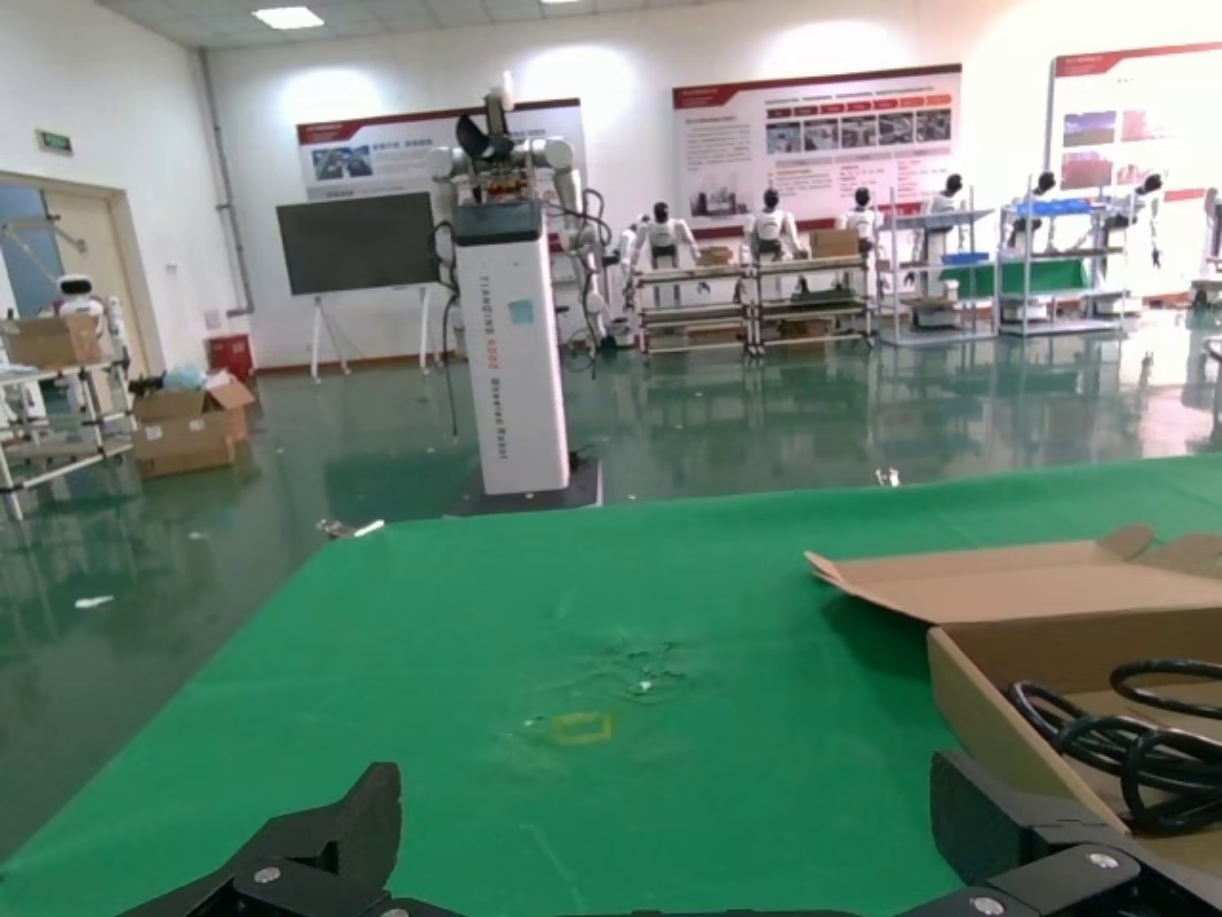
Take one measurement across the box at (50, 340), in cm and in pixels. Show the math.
True span ≈ 28.5 cm
Edges: (49, 317), (53, 366)
Span in pixels = √((53 − 49)² + (366 − 317)²) = 49 px
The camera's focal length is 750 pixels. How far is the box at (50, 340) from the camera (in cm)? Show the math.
Depth = focal length × true span ÷ span in pixels = 750 × 28.5 ÷ 49 = 436.2 cm
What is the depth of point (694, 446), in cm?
378.5
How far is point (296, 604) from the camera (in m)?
0.746
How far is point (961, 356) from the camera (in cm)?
507.7
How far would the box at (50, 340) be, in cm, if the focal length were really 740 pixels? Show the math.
Depth = focal length × true span ÷ span in pixels = 740 × 28.5 ÷ 49 = 430.4 cm
